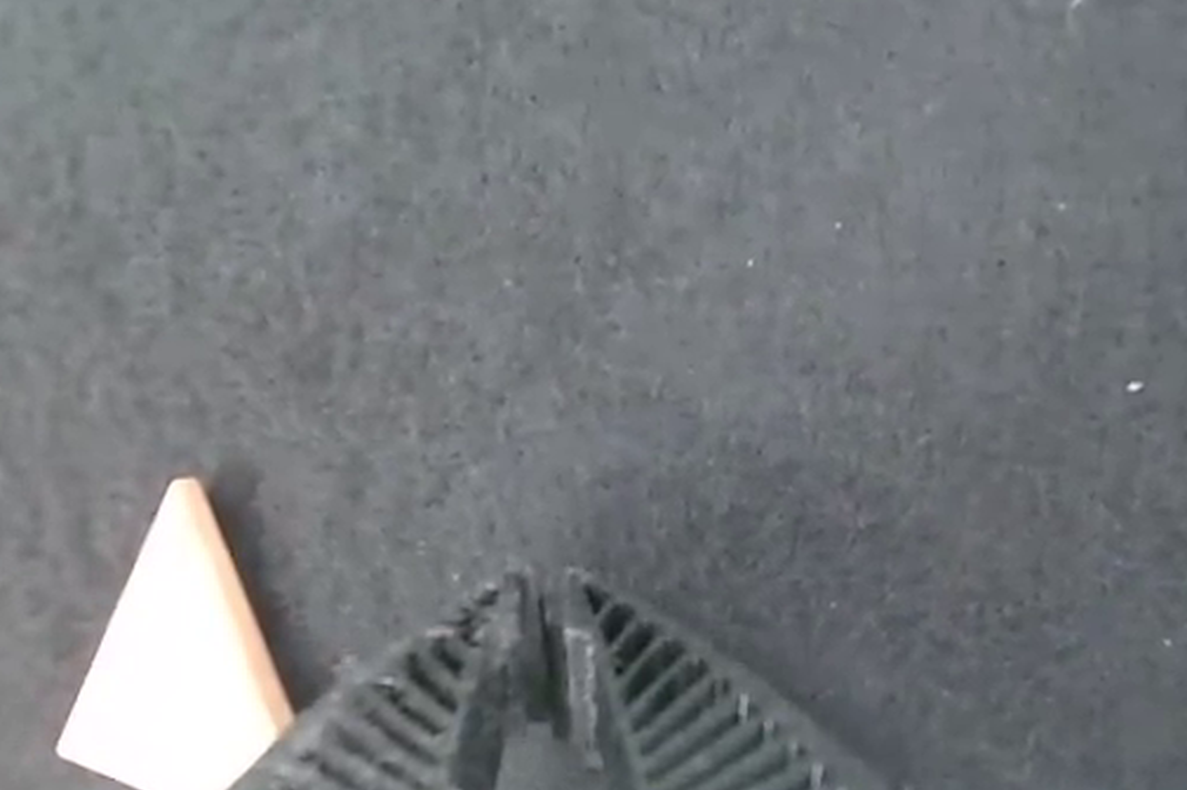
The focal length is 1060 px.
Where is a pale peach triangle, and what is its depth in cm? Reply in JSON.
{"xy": [170, 657], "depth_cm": 13.0}
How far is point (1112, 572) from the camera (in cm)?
13.4
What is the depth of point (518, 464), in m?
0.134
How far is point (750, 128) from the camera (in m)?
0.132
